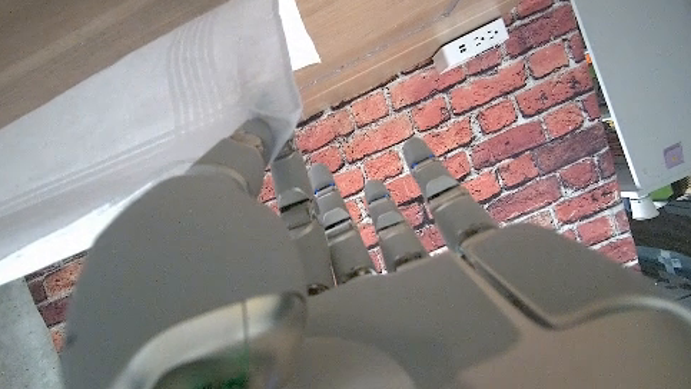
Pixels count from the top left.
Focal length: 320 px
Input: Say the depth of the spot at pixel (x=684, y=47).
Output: Approx. 148.9 centimeters
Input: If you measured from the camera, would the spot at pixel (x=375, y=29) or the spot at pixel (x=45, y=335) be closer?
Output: The spot at pixel (x=375, y=29)
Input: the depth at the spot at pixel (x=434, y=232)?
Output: Approx. 84.5 centimeters
